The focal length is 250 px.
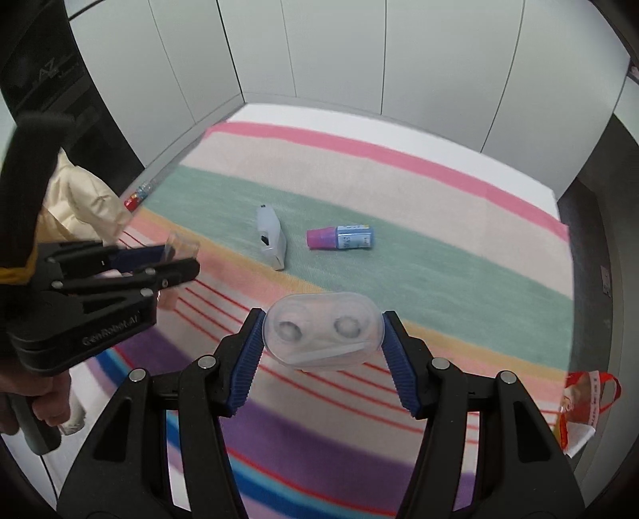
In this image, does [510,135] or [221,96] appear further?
[221,96]

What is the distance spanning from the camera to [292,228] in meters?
0.233

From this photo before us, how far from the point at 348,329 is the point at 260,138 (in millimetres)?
300

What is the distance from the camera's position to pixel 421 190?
24.5cm

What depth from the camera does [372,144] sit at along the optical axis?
28.7 centimetres

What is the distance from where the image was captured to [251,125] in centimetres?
33.5

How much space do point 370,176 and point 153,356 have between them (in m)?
0.291

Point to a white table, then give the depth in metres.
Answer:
[426, 147], 0.281 metres

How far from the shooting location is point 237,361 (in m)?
0.077

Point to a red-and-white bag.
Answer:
(587, 403)

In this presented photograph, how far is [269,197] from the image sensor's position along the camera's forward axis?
25.5 cm

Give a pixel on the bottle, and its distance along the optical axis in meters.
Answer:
(182, 246), 0.164 meters

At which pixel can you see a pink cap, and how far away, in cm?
(321, 238), 20.9 cm

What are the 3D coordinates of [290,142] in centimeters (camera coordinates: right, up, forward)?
(-4.0, 14.4, 30.1)

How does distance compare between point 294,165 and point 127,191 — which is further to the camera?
point 127,191

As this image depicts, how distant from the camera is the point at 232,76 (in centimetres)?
110.8

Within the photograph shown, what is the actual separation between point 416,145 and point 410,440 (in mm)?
322

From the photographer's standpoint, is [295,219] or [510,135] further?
[510,135]

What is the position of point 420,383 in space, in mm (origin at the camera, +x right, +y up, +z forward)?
(33, -44, 68)

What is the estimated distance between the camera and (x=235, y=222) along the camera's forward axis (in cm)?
24.2

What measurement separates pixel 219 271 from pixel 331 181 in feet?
0.485
